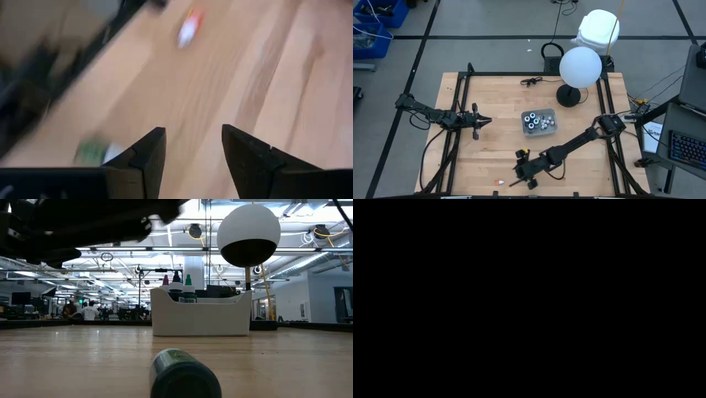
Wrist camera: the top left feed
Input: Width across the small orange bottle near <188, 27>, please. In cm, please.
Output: about 1.9 cm
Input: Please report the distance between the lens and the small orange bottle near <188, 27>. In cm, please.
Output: about 21.0 cm
